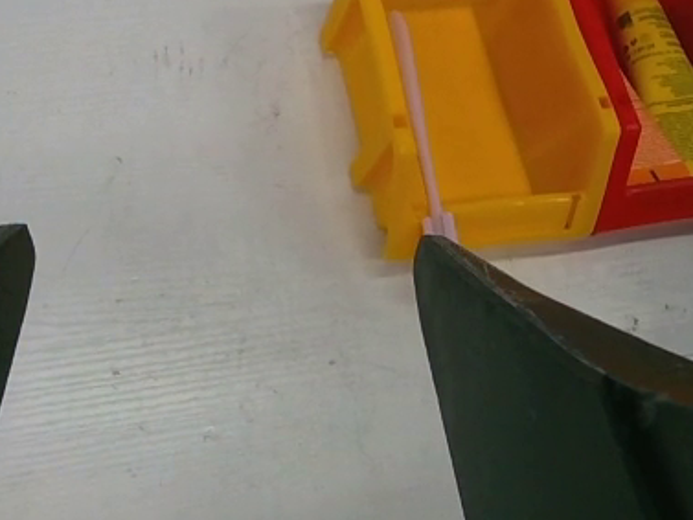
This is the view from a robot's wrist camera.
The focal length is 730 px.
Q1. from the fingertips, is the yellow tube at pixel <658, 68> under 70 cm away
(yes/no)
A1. Yes.

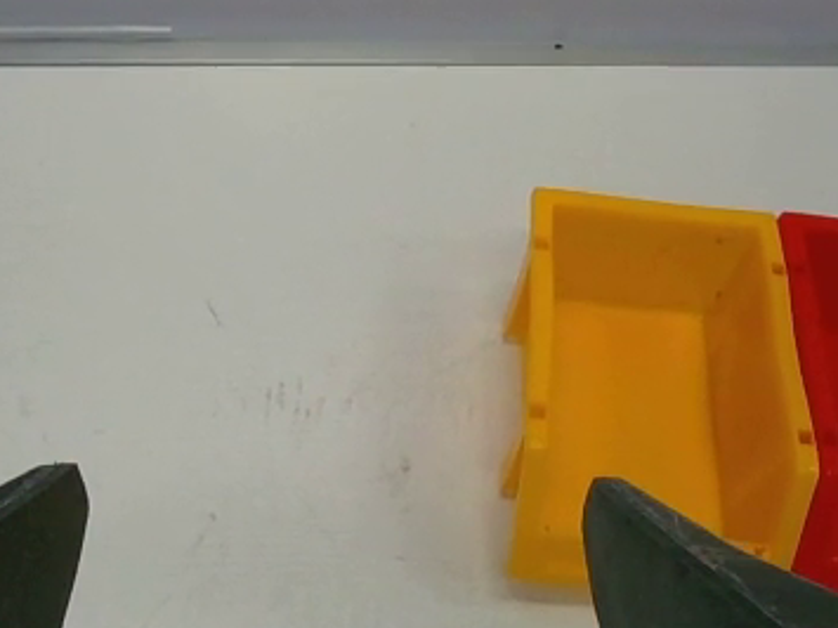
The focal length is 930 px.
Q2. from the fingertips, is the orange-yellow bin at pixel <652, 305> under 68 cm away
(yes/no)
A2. Yes.

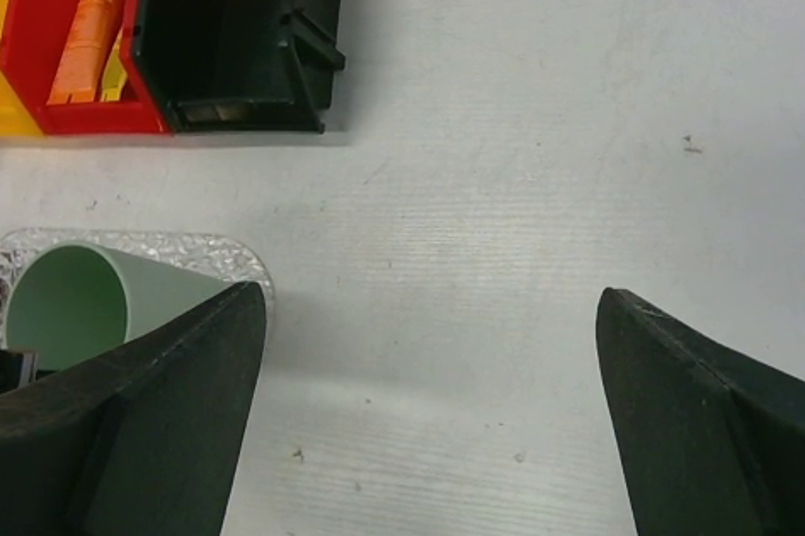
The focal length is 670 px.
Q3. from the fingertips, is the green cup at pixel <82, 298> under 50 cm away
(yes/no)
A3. Yes.

